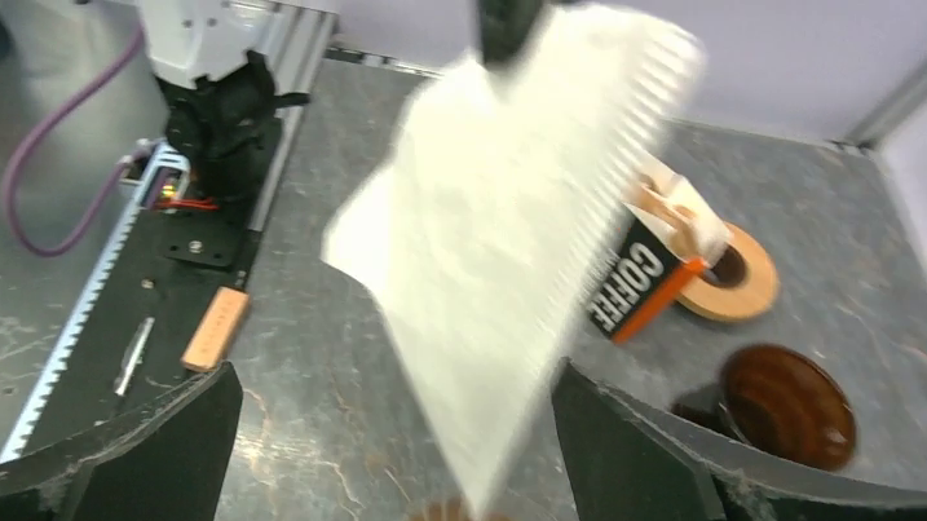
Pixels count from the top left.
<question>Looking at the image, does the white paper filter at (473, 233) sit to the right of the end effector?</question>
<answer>yes</answer>
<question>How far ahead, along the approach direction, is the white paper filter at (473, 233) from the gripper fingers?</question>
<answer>Moving straight along its axis, the tool tip reaches the level of the white paper filter at (473, 233) after 0.8 centimeters.</answer>
